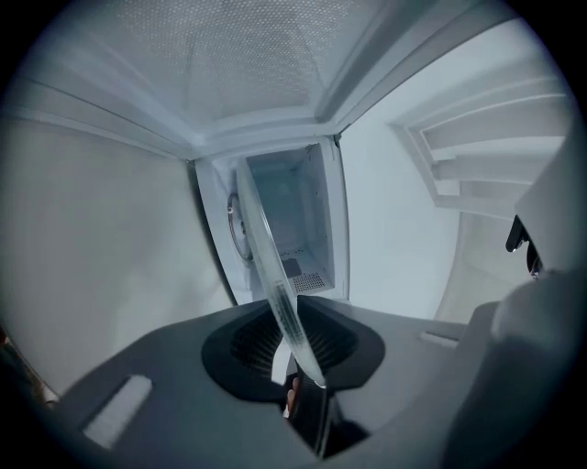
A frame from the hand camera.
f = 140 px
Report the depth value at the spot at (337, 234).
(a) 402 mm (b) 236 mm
(b)
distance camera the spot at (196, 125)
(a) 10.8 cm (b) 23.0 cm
(a)
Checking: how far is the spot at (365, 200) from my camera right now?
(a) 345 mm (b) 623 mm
(b)
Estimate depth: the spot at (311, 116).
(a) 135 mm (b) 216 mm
(a)
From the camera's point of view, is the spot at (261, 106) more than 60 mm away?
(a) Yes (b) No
(a)
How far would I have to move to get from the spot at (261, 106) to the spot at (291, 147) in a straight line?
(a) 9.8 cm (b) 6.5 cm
(a)
